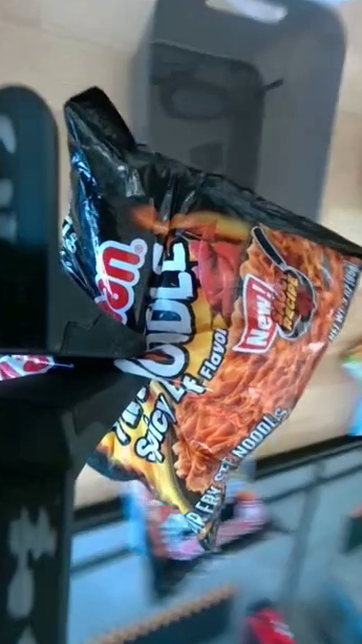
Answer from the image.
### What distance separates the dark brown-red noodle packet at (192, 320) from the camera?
10.7 cm

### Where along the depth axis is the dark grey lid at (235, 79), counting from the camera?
28.5 cm

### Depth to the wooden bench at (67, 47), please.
23.2 cm

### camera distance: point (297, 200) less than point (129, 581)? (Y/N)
Y

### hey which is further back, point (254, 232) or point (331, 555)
Point (331, 555)

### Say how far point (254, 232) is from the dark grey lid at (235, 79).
24.4 cm

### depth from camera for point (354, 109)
34.0 cm

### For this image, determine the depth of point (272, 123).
29.7 cm

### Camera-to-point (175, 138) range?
28.1 cm

